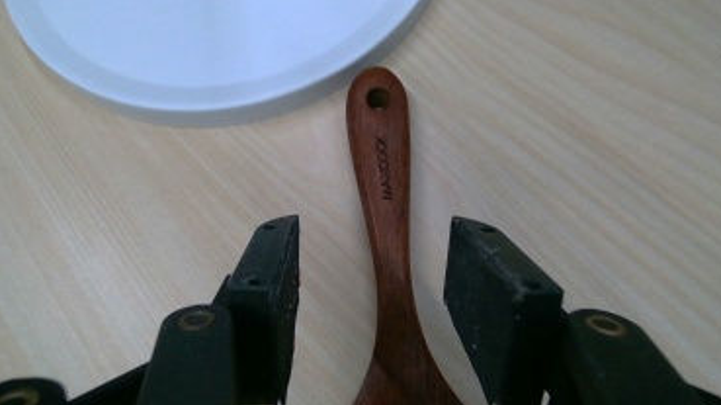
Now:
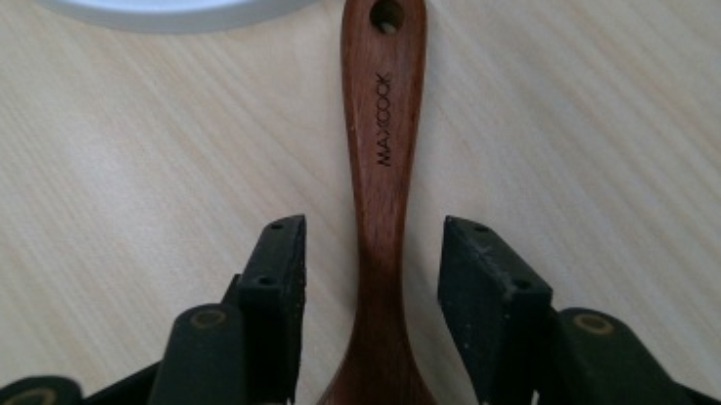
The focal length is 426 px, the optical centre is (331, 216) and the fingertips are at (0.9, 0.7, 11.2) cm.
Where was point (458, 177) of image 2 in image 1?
[447, 210]
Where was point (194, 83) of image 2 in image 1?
[236, 159]
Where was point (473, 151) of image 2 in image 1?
[456, 191]
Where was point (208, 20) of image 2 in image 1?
[246, 114]
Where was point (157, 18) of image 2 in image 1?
[210, 114]
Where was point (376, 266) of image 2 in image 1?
[389, 276]
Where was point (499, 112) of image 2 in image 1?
[471, 161]
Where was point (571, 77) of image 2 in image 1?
[520, 132]
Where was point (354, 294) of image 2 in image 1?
[374, 311]
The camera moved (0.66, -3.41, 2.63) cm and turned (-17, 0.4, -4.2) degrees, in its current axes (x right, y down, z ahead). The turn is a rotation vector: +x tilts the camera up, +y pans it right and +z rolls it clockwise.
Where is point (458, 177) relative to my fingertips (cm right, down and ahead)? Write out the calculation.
Match in image 1: (447, 210)
Lens distortion: small
With the camera's turn undone = (447, 210) rotated by (17, -0.4, 4.2) degrees = (454, 89)
Parallax in y = 89 - 177 = -88 px
Pixels from centre = 89 - 216 = -127 px
Depth = (focal length * move down - pixels from centre * move ahead) / parallax = (426 * (-3.41) - (-127) * 2.63) / (-88) = (-1452.66 - (-334.01)) / (-88) = -1118.65 / (-88) = 12.7 cm
Right of the camera = (x - centre x) * depth / focal length = (458 - 331) * 12.7 / 426 = 3.8 cm
Down from the camera = (y - centre y) * depth / focal length = (177 - 216) * 12.7 / 426 = -1.2 cm
Offset = (right, down, depth) - fingertips = (3.8, -1.2, 12.7) - (0.9, 0.7, 11.2) = (2.9, -1.9, 1.5) cm
Between the fingers? no
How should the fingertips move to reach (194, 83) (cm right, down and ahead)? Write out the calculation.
Match in image 1: (236, 159)
Lens distortion: small
With the camera's turn undone = (236, 159) rotated by (17, -0.4, 4.2) degrees = (234, 13)
Parallax in y = 13 - 83 = -70 px
Pixels from centre = 13 - 216 = -203 px
Depth = (focal length * move down - pixels from centre * move ahead) / parallax = (426 * (-3.41) - (-203) * 2.63) / (-70) = (-1452.66 - (-533.89)) / (-70) = -918.77 / (-70) = 13.1 cm
Right of the camera = (x - centre x) * depth / focal length = (194 - 331) * 13.1 / 426 = -4.2 cm
Down from the camera = (y - centre y) * depth / focal length = (83 - 216) * 13.1 / 426 = -4.1 cm
Offset = (right, down, depth) - fingertips = (-4.2, -4.1, 13.1) - (0.9, 0.7, 11.2) = (-5.1, -4.8, 1.9) cm
Between the fingers? no
